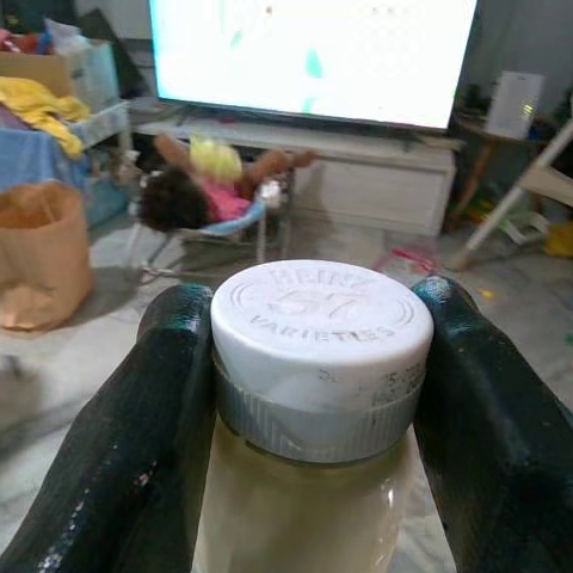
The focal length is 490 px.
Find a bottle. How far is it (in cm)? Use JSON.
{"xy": [321, 343], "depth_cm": 6.7}
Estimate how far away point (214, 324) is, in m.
0.075
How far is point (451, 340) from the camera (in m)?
0.072
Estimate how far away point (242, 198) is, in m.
1.454
